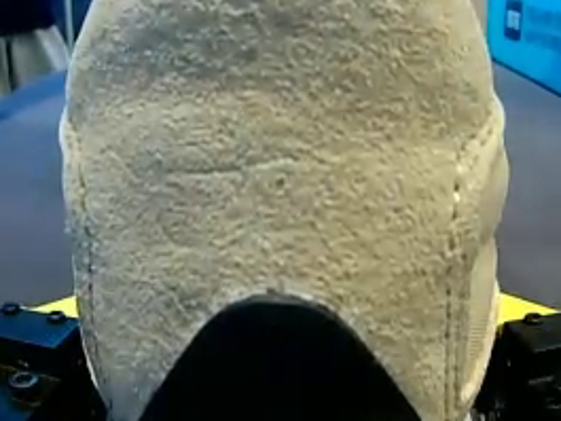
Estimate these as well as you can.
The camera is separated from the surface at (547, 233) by 7.4 inches.
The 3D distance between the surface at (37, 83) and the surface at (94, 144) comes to 20.6 inches.
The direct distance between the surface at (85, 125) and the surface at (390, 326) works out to 2.3 inches.
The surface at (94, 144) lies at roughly 2.7 inches from the camera.
